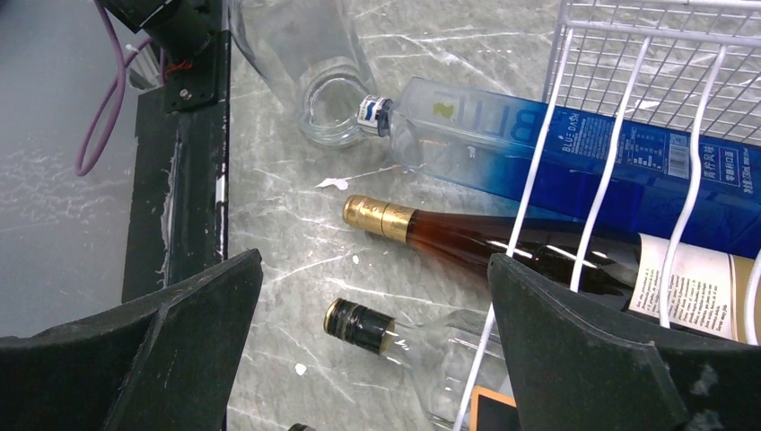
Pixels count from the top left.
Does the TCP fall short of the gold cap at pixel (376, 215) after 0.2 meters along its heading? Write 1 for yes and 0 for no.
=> 0
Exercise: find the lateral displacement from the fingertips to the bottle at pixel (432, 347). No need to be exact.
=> 0.03 meters right.
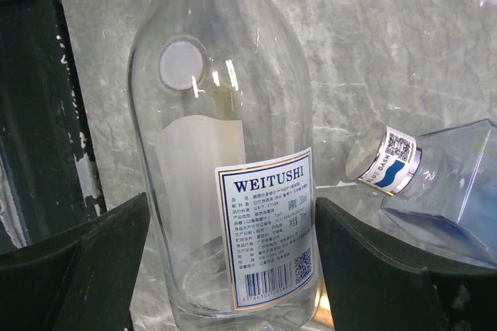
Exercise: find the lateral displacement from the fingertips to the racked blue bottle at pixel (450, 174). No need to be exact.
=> 0.10 meters right.
